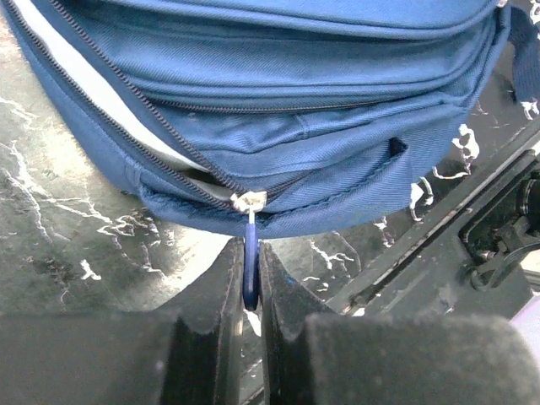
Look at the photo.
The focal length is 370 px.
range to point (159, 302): 24.6 cm
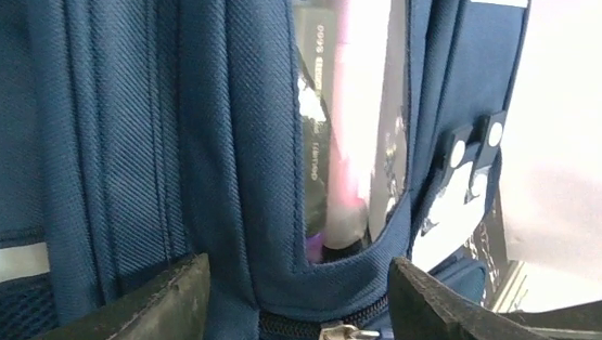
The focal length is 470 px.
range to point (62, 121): 11.1 cm
